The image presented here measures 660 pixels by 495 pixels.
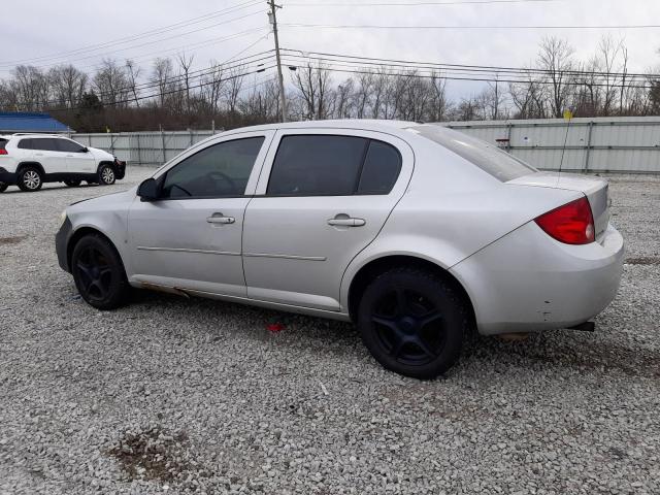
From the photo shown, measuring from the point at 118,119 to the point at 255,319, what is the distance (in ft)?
192

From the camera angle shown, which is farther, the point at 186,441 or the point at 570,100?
the point at 570,100

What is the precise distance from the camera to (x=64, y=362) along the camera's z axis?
338cm

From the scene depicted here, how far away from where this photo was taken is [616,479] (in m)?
2.11

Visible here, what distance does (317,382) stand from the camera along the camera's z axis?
305 centimetres

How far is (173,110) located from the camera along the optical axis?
53.7m

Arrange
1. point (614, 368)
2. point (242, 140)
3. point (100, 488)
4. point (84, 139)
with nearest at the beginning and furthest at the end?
point (100, 488)
point (614, 368)
point (242, 140)
point (84, 139)

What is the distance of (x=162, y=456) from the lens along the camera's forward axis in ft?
7.72

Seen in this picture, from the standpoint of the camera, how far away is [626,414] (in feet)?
8.50

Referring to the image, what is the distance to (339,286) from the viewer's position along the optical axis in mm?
3096

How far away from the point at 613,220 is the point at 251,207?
313 inches

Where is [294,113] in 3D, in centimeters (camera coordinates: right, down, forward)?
(-437, -1638, 5994)

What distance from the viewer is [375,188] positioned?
2998 mm

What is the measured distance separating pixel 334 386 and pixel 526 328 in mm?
1167

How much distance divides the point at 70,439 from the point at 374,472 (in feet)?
5.09

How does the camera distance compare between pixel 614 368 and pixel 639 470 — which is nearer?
pixel 639 470

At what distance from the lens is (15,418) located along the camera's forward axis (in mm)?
2693

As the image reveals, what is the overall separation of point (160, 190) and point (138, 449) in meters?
2.13

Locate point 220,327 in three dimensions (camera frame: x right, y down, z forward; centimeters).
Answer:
(-89, 65, 396)

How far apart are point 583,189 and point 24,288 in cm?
535

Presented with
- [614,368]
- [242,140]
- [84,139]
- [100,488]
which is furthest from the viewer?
[84,139]

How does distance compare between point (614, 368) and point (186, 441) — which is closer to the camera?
point (186, 441)

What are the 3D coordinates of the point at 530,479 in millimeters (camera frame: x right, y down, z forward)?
(876, 1012, 2135)
